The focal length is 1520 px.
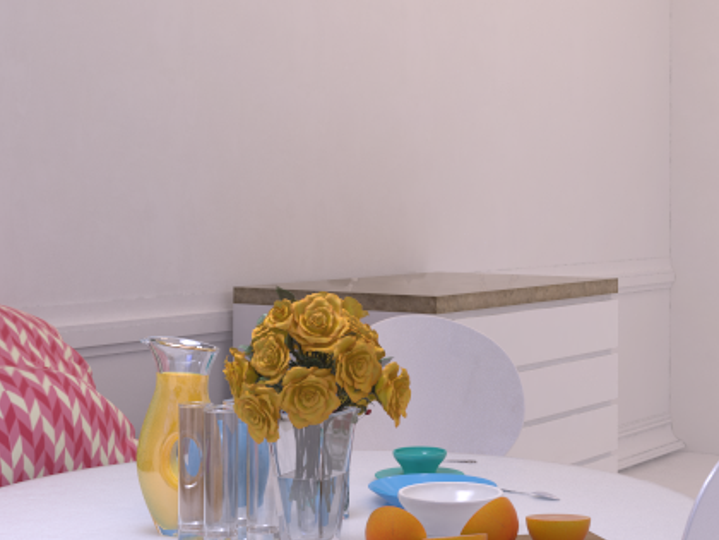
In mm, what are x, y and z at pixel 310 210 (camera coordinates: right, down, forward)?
(-142, -178, 4498)

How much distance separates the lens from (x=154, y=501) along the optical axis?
6.87ft

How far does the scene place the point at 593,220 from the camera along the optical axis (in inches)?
236

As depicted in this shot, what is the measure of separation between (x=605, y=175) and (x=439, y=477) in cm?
384

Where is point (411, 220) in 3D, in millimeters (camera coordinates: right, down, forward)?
(171, -162, 4939)

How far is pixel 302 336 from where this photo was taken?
72.6 inches

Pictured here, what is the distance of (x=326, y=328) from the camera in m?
1.87

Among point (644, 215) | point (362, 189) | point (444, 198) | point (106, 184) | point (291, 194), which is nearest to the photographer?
point (106, 184)

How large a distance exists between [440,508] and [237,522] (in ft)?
0.90

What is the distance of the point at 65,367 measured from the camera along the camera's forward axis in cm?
326

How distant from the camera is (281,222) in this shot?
439 centimetres

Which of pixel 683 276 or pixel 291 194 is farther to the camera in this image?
pixel 683 276

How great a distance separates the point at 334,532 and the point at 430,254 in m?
3.14

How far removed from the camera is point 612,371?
4602 mm

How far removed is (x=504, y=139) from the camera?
17.8 ft

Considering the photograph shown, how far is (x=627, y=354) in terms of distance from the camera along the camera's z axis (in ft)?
20.7

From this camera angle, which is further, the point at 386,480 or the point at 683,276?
the point at 683,276

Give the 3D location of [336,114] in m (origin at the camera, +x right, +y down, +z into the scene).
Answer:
(-0.07, -0.47, 4.58)

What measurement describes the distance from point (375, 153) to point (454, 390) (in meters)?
1.69

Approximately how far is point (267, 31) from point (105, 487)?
212cm

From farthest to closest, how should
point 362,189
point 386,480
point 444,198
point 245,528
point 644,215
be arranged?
point 644,215, point 444,198, point 362,189, point 386,480, point 245,528

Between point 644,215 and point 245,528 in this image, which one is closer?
point 245,528

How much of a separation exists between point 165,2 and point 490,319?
1.19 metres
